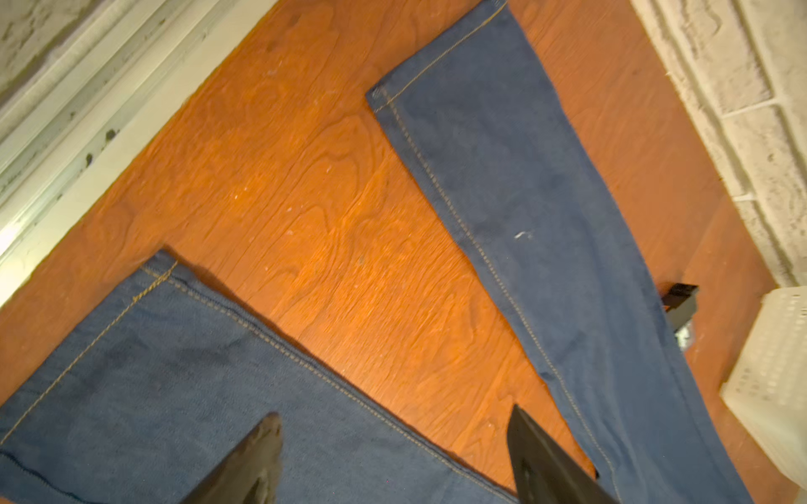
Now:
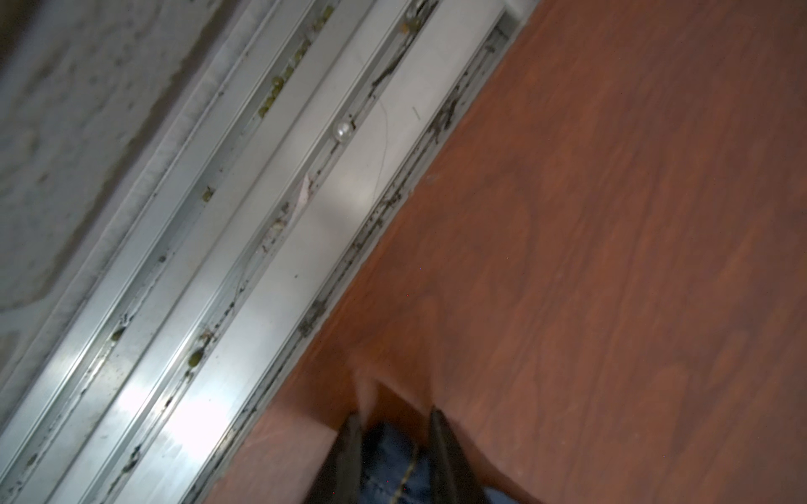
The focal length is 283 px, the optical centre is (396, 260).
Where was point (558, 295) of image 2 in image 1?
out of view
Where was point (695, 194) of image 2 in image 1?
out of view
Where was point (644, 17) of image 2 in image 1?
out of view
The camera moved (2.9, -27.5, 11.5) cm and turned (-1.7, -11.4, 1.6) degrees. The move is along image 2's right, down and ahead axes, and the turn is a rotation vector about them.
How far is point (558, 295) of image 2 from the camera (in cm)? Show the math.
Match in image 1: out of view, so can't triangulate
Depth ≈ 10.7 cm
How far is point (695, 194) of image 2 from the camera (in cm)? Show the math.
Match in image 1: out of view, so can't triangulate
Depth ≈ 11.2 cm
